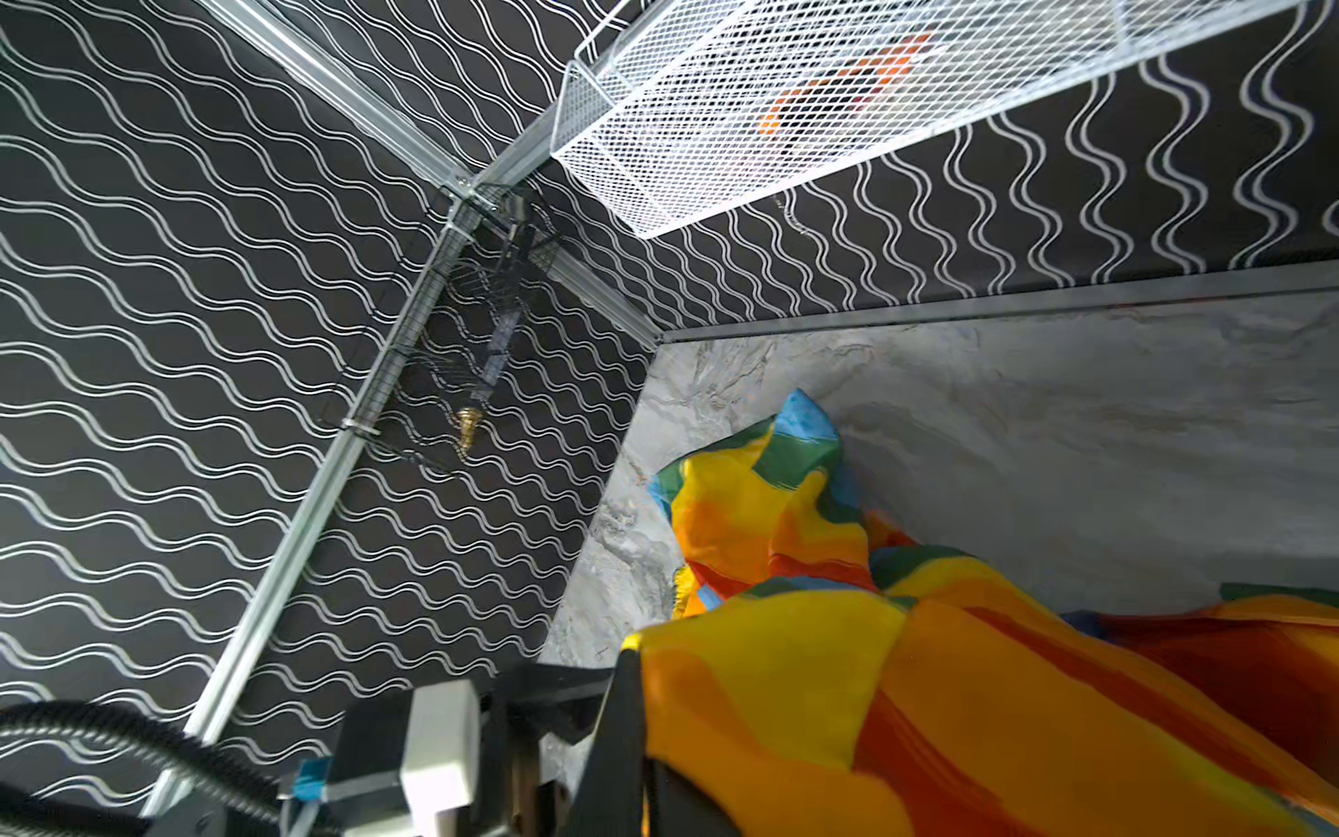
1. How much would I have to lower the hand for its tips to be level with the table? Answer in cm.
The drop is 41.3 cm.
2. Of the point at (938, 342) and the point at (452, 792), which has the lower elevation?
It's the point at (938, 342).
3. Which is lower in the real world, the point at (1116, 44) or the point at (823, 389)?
The point at (823, 389) is lower.
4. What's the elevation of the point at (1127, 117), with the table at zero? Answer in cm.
It's 14.4 cm up.
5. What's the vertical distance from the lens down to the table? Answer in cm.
It's 48.9 cm up.
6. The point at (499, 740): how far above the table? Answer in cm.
Its height is 33.8 cm.
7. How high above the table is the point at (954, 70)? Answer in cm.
It's 32.6 cm up.
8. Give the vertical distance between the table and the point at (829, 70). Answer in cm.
It's 35.1 cm up.
